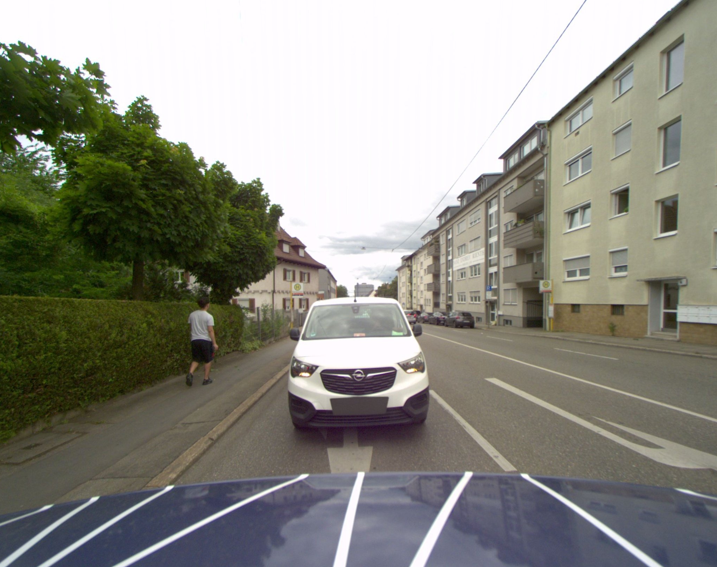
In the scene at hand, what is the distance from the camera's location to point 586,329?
17.4 metres

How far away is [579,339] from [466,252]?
69.7ft

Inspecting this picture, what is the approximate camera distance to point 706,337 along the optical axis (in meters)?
11.4

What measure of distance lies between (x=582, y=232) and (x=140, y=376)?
21.1 meters

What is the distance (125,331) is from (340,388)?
3983 mm

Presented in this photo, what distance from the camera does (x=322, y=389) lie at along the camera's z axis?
3354 millimetres

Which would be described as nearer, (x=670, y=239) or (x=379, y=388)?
(x=379, y=388)

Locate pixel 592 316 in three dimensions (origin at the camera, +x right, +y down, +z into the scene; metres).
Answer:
(12.70, 1.81, 17.07)

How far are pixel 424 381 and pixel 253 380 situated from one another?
16.3 ft

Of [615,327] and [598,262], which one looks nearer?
[615,327]

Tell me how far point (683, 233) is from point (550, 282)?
7.62 meters

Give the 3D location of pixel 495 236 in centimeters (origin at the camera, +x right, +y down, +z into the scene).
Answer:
(1266, -422, 2981)

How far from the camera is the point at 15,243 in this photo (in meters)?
8.00

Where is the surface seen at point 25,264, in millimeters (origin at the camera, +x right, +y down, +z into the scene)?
(-9954, -530, 9724)

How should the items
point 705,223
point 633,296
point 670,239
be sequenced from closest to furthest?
point 705,223 → point 670,239 → point 633,296

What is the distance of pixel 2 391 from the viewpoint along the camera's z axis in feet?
10.8

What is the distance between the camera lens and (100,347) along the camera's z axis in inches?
181

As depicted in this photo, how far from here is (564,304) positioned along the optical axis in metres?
19.2

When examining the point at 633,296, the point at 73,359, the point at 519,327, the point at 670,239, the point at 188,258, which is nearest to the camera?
the point at 73,359

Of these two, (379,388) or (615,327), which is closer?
(379,388)

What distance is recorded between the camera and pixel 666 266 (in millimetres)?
13061

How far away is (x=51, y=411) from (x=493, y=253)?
104 ft

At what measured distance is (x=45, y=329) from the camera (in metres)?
3.88
